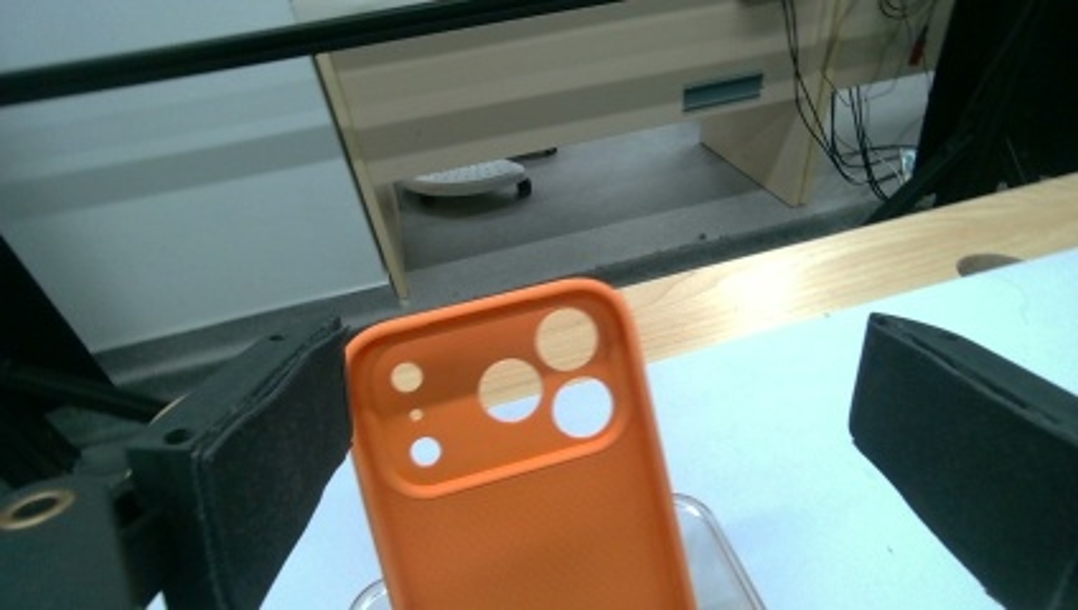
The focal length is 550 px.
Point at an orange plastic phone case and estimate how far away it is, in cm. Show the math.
Position in the image: (517, 489)
Opposite edges: (363, 500), (657, 437)
Size in pixels = √((657 − 363)² + (500 − 437)²) = 301 px
Real size ≈ 7.7 cm
Distance from the camera = focal length × real size ÷ size in pixels = 550 × 7.7 ÷ 301 = 14.1 cm
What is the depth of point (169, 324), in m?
1.34
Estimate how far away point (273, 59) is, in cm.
80.5
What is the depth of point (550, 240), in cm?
163.7
